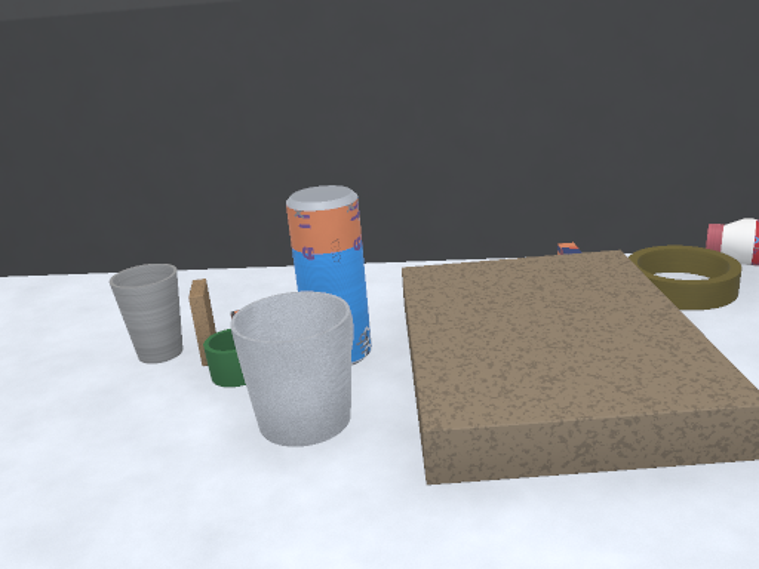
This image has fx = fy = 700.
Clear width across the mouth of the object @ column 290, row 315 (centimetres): 7.2
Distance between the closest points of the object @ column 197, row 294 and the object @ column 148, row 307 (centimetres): 1.2
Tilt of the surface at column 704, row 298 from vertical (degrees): 0
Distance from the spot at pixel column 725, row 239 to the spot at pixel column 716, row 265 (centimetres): 3.9
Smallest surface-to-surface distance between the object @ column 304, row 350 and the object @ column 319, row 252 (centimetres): 0.9
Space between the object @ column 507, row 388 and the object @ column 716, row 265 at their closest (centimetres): 0.5
